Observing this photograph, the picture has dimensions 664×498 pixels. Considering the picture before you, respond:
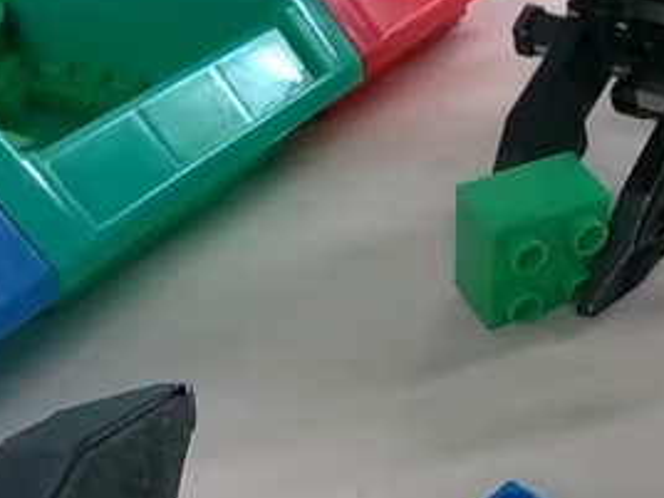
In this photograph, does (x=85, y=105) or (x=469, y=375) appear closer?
(x=469, y=375)

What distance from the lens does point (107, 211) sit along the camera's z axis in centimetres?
24.3

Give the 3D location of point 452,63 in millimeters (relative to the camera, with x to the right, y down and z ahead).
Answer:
(44, -68, 365)

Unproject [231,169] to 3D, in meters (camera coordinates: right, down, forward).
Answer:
(-0.026, -0.021, 0.272)

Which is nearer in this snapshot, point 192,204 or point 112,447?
point 112,447

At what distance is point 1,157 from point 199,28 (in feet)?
0.375

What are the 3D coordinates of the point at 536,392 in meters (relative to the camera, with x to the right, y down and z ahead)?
(0.046, 0.032, 0.214)

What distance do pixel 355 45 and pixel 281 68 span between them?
0.029 metres

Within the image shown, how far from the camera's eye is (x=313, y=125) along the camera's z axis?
0.337m

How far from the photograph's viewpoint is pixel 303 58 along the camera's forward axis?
30.0 centimetres

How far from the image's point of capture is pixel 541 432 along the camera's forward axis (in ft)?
0.666

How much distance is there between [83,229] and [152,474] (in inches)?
6.07

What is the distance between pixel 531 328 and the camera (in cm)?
23.3

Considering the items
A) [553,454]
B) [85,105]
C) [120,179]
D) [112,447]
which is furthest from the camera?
[85,105]

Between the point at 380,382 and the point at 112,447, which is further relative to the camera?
the point at 380,382

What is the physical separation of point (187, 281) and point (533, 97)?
0.107 meters

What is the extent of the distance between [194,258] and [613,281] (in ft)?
0.376

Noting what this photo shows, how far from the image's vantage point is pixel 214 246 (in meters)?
0.283

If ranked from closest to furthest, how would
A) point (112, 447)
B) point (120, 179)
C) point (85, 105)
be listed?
point (112, 447), point (120, 179), point (85, 105)

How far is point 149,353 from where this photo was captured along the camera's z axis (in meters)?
0.245

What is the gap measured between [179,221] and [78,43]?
0.341 ft

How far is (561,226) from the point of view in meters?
0.227

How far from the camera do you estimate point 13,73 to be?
36.8cm
